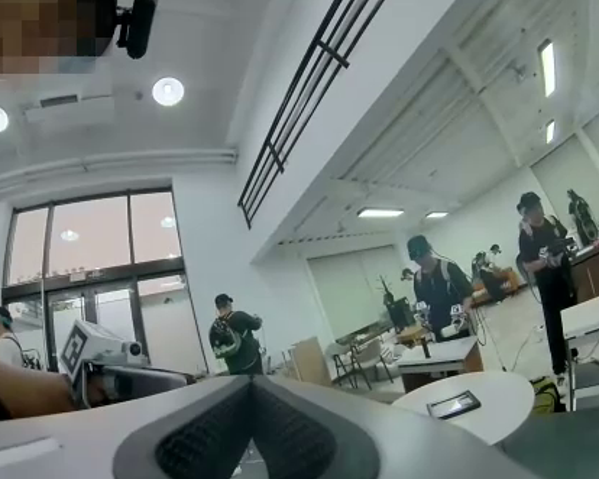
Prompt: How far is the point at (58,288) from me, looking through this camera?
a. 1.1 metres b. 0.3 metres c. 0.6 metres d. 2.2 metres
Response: d

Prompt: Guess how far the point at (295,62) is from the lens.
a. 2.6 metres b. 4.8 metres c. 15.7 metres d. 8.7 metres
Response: a

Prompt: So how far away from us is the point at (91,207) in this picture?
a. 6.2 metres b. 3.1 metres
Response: b

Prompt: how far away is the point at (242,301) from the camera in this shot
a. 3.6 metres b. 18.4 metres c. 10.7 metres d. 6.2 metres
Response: a

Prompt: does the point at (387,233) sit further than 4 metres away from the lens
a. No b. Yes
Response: b

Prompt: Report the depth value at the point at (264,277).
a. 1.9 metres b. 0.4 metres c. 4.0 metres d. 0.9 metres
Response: c

